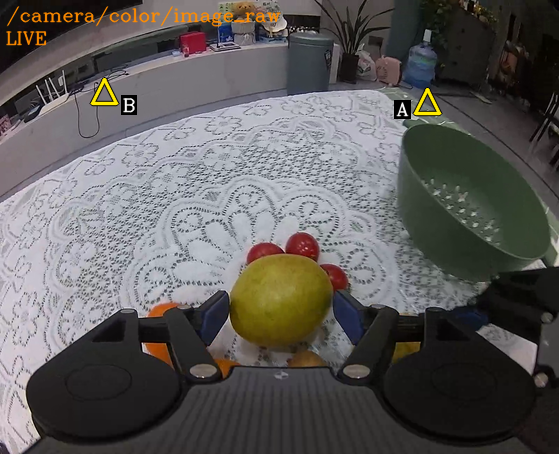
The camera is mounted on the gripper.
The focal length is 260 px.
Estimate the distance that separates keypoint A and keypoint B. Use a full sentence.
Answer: Going straight from keypoint A to keypoint B covers 219.2 cm.
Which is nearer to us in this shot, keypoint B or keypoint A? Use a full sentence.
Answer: Between keypoint B and keypoint A, the one closer to the camera is keypoint B.
